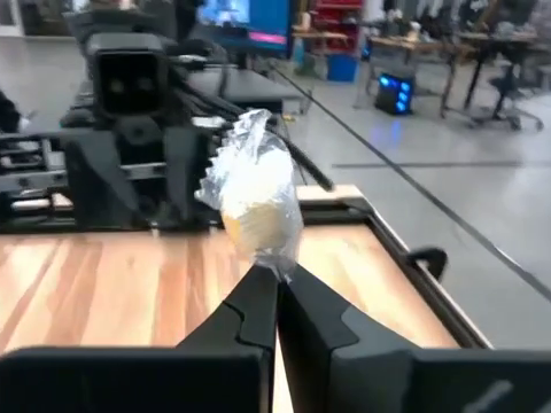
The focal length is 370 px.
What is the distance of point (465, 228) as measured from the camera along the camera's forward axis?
2.519 m

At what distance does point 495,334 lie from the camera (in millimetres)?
1727

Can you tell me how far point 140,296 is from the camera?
0.530 meters

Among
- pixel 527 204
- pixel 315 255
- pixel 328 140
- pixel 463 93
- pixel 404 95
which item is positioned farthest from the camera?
pixel 463 93

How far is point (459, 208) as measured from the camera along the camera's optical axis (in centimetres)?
276.4

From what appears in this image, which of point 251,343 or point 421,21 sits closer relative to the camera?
point 251,343

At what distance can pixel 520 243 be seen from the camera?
7.921 ft

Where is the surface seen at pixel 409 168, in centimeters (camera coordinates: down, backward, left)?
(-32.9, -331.7, -113.4)

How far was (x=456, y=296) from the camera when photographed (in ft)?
6.327

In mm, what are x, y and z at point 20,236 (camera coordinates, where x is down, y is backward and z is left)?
(55, -627, 459)

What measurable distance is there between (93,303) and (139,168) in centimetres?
35.6

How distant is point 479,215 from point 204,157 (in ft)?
9.347

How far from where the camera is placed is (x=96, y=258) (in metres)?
0.597

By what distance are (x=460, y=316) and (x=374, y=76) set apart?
17.721 feet

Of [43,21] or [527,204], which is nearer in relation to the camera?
[527,204]

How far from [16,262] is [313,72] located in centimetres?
624.4

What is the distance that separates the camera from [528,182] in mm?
3245

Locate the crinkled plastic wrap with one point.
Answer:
(254, 195)
